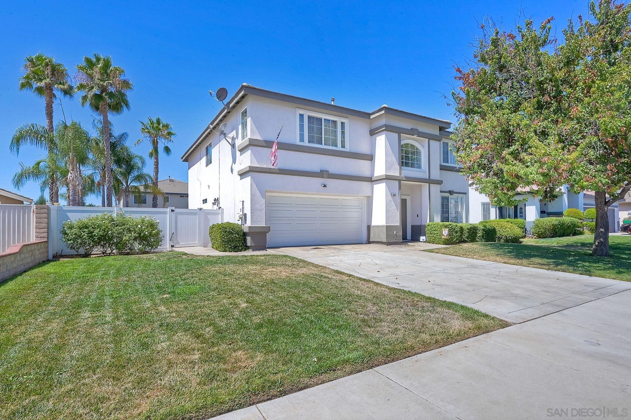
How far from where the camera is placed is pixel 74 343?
3869 mm

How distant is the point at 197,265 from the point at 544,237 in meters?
20.2

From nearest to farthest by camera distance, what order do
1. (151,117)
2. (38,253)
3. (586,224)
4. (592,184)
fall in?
(592,184) < (38,253) < (586,224) < (151,117)

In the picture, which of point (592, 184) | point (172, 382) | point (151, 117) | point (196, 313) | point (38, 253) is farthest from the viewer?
point (151, 117)

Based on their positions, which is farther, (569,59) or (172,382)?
(569,59)

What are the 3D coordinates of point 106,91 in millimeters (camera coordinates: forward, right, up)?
(20547, -13110, 7452)

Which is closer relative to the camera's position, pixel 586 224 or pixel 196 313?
pixel 196 313

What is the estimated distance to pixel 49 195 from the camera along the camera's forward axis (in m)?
25.5

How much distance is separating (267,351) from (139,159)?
28.8 m

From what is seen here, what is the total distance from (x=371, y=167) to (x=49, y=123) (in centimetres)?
2222

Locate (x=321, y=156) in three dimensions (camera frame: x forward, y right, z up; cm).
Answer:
(1539, 29, 250)

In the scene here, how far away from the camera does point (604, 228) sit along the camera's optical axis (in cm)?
1125

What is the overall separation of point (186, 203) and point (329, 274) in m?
34.0

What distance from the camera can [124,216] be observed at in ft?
40.6

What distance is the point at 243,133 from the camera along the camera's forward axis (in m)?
14.8

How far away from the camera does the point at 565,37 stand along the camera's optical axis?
1030cm

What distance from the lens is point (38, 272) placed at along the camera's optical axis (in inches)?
321

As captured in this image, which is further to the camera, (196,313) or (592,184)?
(592,184)

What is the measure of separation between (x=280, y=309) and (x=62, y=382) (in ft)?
9.38

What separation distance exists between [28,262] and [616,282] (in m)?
15.3

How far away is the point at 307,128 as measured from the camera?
600 inches

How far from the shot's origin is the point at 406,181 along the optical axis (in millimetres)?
17172

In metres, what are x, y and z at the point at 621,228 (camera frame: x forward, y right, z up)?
(25.48, 23.85, -1.43)
